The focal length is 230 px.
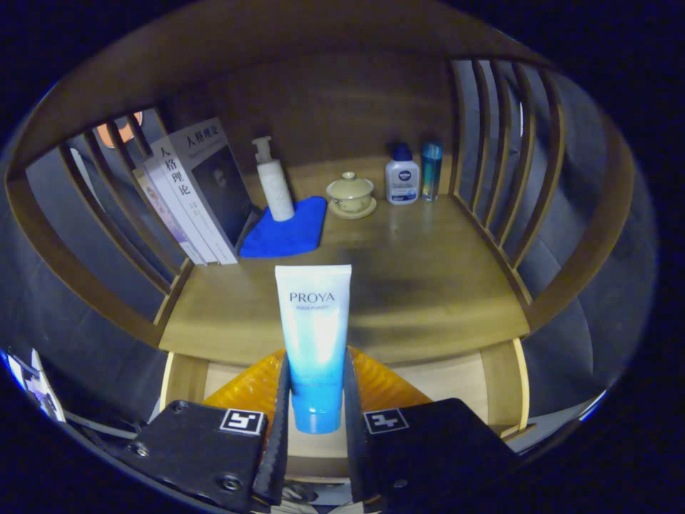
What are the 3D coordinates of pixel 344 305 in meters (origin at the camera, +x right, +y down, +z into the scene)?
(0.002, 0.029, 0.119)

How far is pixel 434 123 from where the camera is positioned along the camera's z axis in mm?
312

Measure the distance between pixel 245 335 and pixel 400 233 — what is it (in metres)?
0.295

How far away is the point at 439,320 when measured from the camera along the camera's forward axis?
0.251m

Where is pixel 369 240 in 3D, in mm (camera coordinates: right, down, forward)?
(44, -30, 371)

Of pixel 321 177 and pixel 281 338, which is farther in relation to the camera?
pixel 321 177

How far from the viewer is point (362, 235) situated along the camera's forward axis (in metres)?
0.383

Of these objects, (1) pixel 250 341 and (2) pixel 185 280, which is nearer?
(1) pixel 250 341

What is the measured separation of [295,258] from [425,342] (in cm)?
23.7

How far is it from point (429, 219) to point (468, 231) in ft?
0.255

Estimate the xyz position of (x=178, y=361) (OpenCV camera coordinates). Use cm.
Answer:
(-25.0, 18.8, 25.0)

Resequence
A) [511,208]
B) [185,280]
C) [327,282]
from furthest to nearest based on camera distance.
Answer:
1. [185,280]
2. [511,208]
3. [327,282]

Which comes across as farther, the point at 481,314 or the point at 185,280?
the point at 185,280

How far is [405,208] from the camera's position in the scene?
16.81 inches

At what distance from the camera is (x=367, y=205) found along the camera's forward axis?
39.9 cm

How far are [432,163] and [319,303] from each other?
368mm

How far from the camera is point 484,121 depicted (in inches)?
8.58

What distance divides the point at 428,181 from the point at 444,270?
0.674 ft

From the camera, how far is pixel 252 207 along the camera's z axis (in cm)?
43.8

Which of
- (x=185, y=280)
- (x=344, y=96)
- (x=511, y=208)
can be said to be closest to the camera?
(x=511, y=208)

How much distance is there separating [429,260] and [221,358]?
326 millimetres

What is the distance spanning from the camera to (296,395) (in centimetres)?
12.3

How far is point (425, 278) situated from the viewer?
0.987ft
